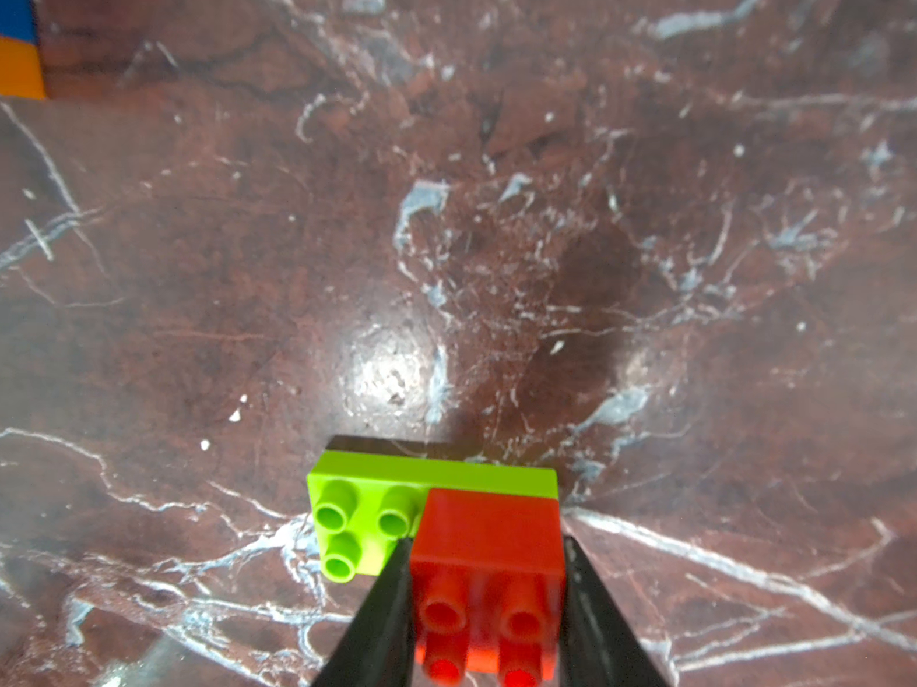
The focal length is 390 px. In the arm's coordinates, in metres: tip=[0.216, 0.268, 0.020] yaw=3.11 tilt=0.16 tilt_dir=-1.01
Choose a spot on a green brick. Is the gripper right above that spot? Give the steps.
Green brick: pixel (357, 501)
Spot straight below the gripper: (486, 555)
Error right in the picture ~ -0.035 m
Error up in the picture ~ 0.006 m
Picture right, in the arm's axes = (cos(yaw), sin(yaw)) = (cos(3.11), sin(3.11)) = (-1.000, 0.032)
Picture up, in the arm's axes = (-sin(yaw), cos(yaw)) = (-0.032, -1.000)
Move = error right * picture right + error up * picture up = -0.035 * (-1.000, 0.032) + 0.006 * (-0.032, -1.000) = (0.035, -0.007) m
Target = tip + move = (0.216, 0.268) + (0.035, -0.007) = (0.251, 0.261) m
Distance to move = sqrt(0.035**2 + (-0.007)**2) = 0.036 m
Lined up (within 0.02 m)? 0.036 >= 0.02, so no
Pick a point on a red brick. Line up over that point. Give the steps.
Red brick: pixel (491, 526)
Spot straight below the gripper: (486, 555)
Error right in the picture ~ 0.001 m
Error up in the picture ~ 0.011 m
Picture right, in the arm's axes = (cos(yaw), sin(yaw)) = (cos(3.11), sin(3.11)) = (-1.000, 0.032)
Picture up, in the arm's axes = (-sin(yaw), cos(yaw)) = (-0.032, -1.000)
Move = error right * picture right + error up * picture up = 0.001 * (-1.000, 0.032) + 0.011 * (-0.032, -1.000) = (-0.001, -0.011) m
Target = tip + move = (0.216, 0.268) + (-0.001, -0.011) = (0.215, 0.257) m
Distance to move = sqrt((-0.001)**2 + (-0.011)**2) = 0.011 m
Lined up already (within 0.02 m)? 0.011 < 0.02, so yes
